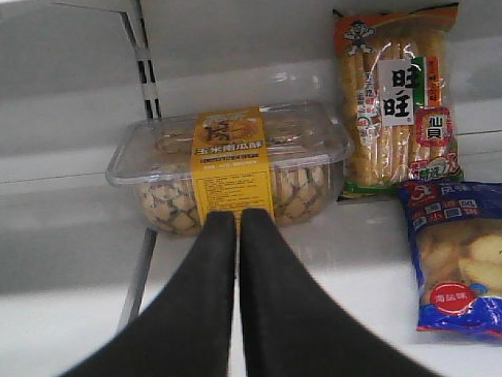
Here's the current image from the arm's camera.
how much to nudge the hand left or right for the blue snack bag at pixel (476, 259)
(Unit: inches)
Roughly 7.6in to the right.
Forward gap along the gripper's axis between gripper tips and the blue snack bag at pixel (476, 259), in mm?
It's 233mm.
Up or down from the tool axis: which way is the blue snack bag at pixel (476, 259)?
Move the gripper down.
